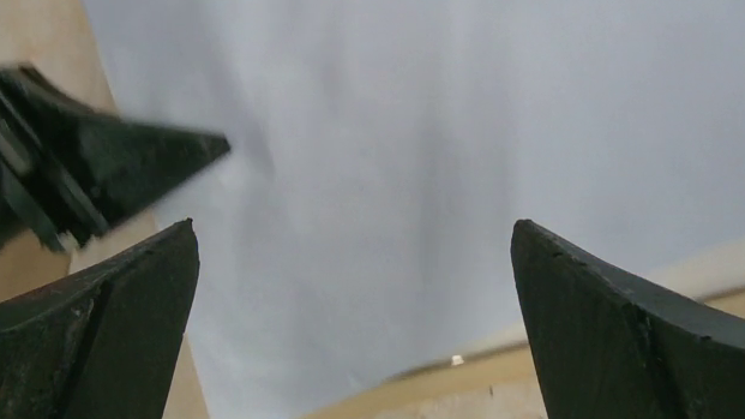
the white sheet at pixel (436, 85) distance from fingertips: 20.2 centimetres
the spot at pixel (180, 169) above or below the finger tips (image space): above
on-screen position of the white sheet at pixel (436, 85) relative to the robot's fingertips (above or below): above
